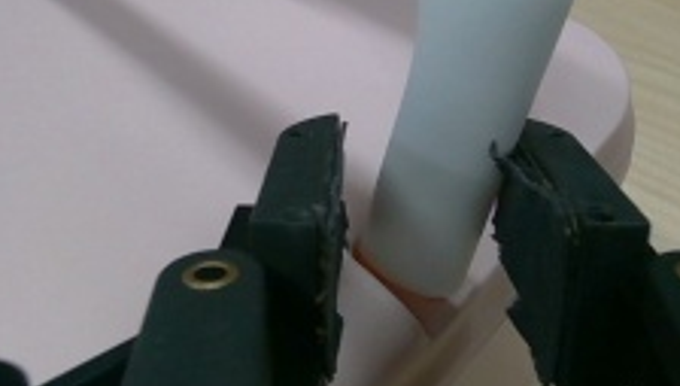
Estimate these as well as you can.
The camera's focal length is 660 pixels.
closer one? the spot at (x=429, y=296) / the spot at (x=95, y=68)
the spot at (x=429, y=296)
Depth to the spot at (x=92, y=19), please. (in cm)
18.6 centimetres
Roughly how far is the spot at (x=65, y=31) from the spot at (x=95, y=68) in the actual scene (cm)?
2.0 centimetres
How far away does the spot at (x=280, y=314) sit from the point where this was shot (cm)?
7.8 centimetres
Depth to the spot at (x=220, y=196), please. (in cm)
14.1 centimetres
